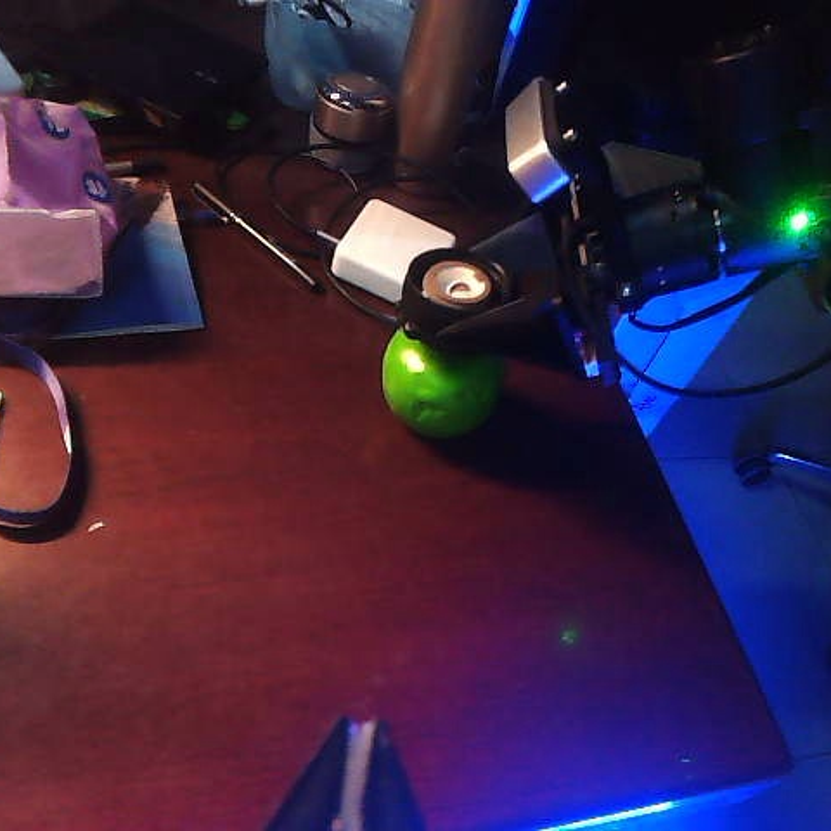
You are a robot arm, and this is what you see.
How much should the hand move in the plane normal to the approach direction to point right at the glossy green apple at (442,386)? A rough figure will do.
right: 1 centimeter, down: 14 centimeters

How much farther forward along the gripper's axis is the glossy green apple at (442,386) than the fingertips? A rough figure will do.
~37 centimeters

